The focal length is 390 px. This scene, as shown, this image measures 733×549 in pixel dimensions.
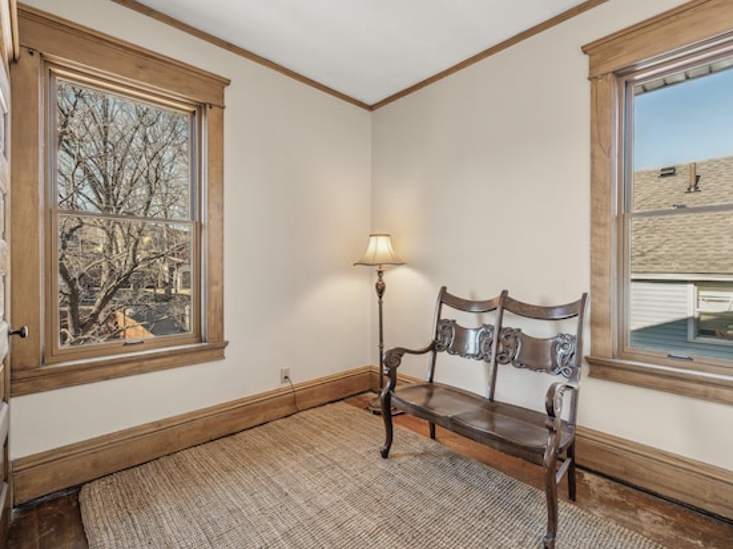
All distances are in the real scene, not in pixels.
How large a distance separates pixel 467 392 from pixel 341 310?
1.43 meters

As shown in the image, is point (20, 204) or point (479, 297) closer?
point (20, 204)

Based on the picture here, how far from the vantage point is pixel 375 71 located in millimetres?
3099

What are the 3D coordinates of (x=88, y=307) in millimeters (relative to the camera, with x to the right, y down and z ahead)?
(-1606, 194, 2373)

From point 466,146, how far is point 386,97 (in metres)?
1.06

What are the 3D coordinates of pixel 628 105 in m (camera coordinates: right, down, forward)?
(1.52, -0.98, 2.20)

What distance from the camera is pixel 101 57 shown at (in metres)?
2.30

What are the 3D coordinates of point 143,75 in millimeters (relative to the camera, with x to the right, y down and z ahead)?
(-1336, -1201, 2448)

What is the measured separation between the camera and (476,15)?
2.40m

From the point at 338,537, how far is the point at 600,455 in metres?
1.55

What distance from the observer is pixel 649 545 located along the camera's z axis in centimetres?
162

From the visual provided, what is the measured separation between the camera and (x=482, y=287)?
2806mm

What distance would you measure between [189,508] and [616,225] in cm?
275

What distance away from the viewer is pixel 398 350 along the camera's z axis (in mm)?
2501

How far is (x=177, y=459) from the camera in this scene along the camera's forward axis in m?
2.48

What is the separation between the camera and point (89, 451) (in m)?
2.27

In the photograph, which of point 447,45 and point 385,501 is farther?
point 447,45

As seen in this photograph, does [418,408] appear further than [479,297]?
No

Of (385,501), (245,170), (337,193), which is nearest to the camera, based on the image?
(385,501)

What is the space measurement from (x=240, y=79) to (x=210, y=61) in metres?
0.21

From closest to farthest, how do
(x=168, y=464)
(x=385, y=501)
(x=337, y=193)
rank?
(x=385, y=501) → (x=168, y=464) → (x=337, y=193)

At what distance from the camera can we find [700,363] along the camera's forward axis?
1.92 m

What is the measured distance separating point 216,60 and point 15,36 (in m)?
1.09
